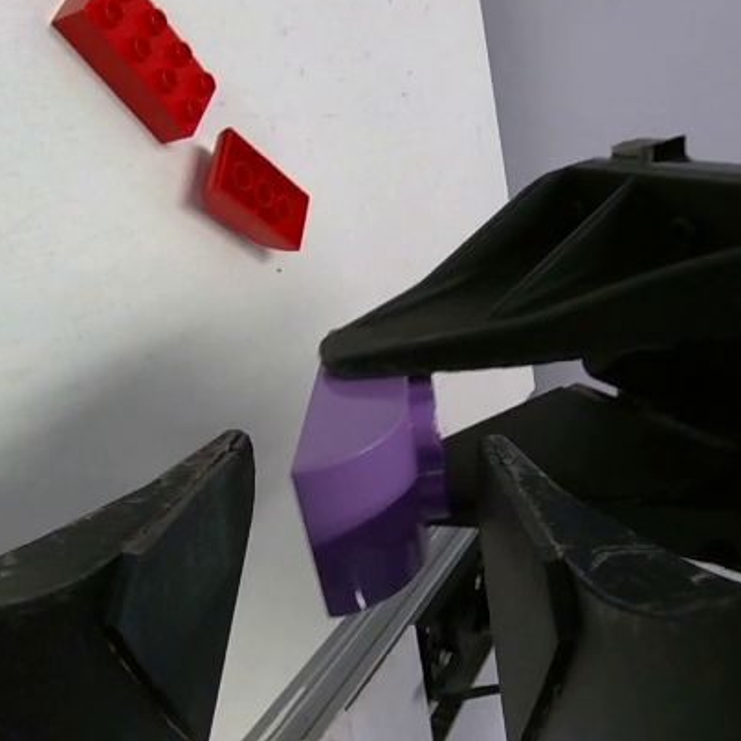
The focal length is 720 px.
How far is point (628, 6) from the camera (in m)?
0.657
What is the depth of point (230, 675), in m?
0.346
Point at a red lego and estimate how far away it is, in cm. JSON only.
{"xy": [110, 21], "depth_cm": 26.6}
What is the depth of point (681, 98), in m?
0.664
